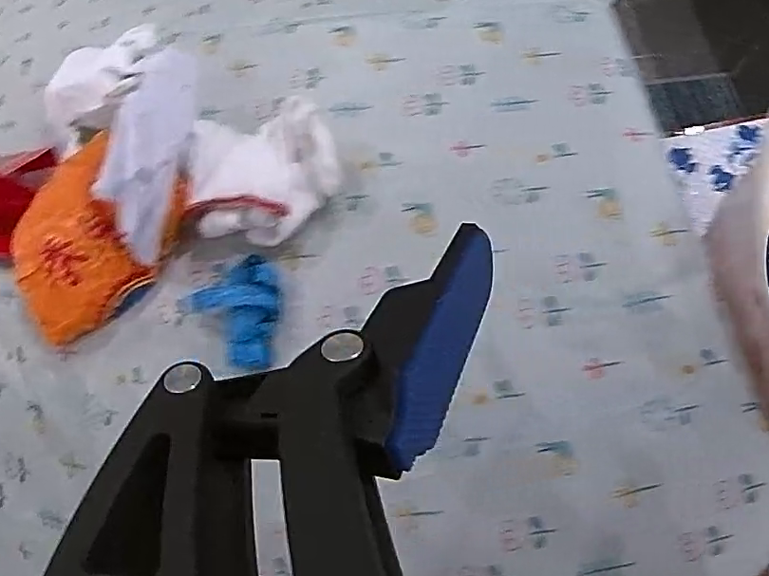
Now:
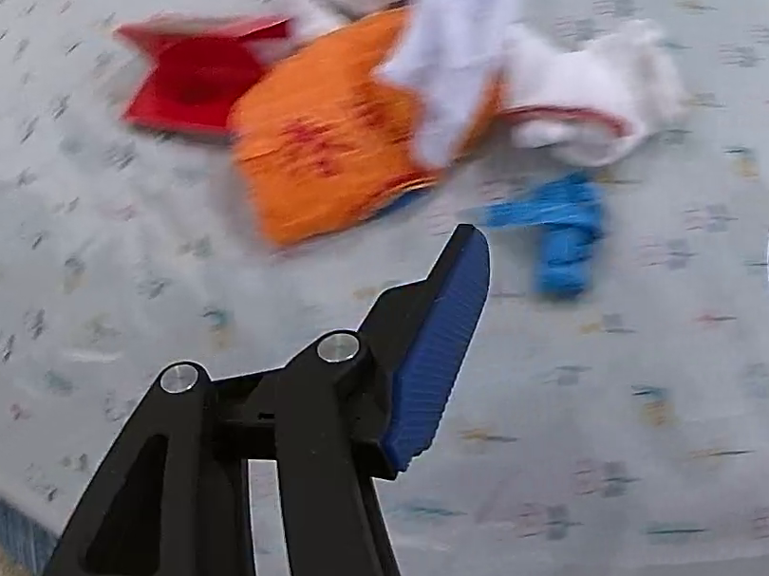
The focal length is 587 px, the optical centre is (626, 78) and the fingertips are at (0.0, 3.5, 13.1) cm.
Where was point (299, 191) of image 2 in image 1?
[58, 300]
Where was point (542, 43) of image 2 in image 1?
[227, 133]
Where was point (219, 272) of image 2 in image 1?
[31, 373]
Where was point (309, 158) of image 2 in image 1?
[60, 272]
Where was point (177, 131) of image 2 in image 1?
out of view
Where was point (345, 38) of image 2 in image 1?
[78, 161]
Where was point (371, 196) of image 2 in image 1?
[108, 297]
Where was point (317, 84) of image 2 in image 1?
[61, 207]
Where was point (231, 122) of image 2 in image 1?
[11, 248]
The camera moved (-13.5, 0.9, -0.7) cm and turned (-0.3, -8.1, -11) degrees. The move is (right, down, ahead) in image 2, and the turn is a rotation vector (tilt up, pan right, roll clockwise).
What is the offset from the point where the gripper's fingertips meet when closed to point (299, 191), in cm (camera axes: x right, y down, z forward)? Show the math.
In image 1: (58, 300)
Lens distortion: too large to triangulate
Depth by eye ~ 21.5 cm
Right of the camera ~ -13.7 cm
Down from the camera ~ 4.7 cm
From the fingertips = (right, down, depth) - fingertips = (-13.7, 4.7, 21.5) - (0.0, 3.5, 13.1) = (-13.7, 1.2, 8.4) cm
Is that point where the fingertips would close? no
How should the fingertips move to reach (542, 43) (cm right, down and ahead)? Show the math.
In image 1: (227, 133)
Lens distortion: too large to triangulate
Depth by eye ~ 29.2 cm
Right of the camera = (x - centre x) * depth / focal length = (542 - 626) * 29.2 / 587 = -4.2 cm
Down from the camera = (y - centre y) * depth / focal length = (43 - 78) * 29.2 / 587 = -1.7 cm
From the fingertips = (right, down, depth) - fingertips = (-4.2, -1.7, 29.2) - (0.0, 3.5, 13.1) = (-4.2, -5.2, 16.1) cm
Is that point where the fingertips would close? no
